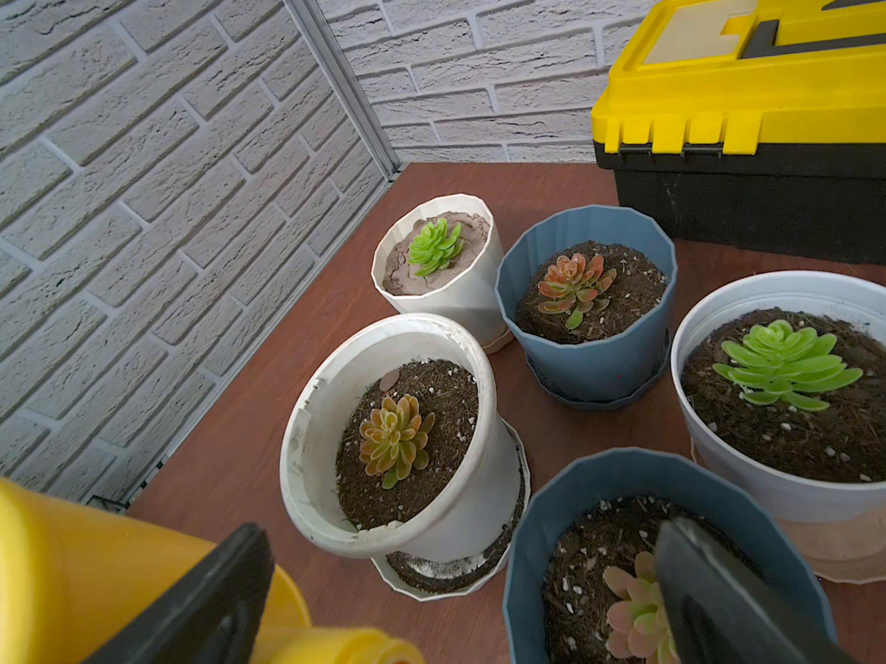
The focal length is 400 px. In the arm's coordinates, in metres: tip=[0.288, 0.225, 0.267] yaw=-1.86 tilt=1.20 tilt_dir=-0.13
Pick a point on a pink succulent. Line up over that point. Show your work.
Pink succulent: pixel (634, 611)
Going straight down, the gripper lands at: (593, 627)
Gap right in the image ≈ 0.024 m
Gap up in the image ≈ 0.005 m
Image right, in the arm's axes = (cos(yaw), sin(yaw)) = (cos(-1.86), sin(-1.86)) = (-0.285, -0.958)
Image up, in the arm's axes = (-sin(yaw), cos(yaw)) = (0.958, -0.285)
Move = gap right * image right + gap up * image up = 0.024 * (-0.285, -0.958) + 0.005 * (0.958, -0.285) = (-0.002, -0.024) m
Target = tip + move = (0.288, 0.225) + (-0.002, -0.024) = (0.286, 0.201) m
Length of the move = sqrt((-0.002)^2 + (-0.024)^2) = 0.024 m
Lined up before the move (within 0.02 m)? 0.024 >= 0.02, so no
